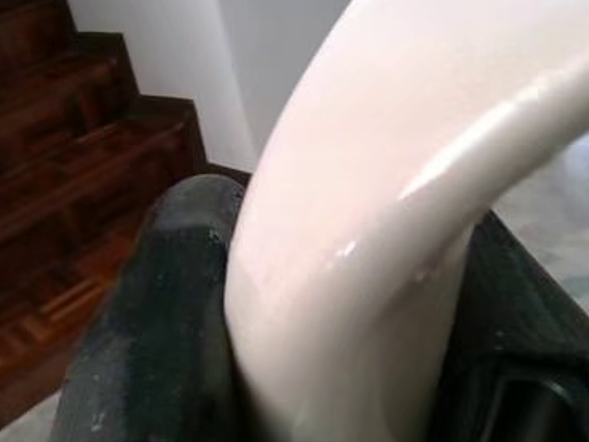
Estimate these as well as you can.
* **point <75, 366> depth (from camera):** 6.0 centimeters
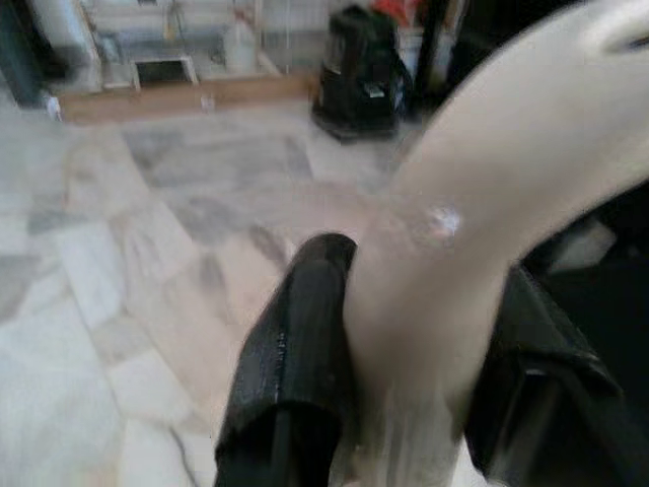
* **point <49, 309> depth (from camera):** 92.9 centimeters
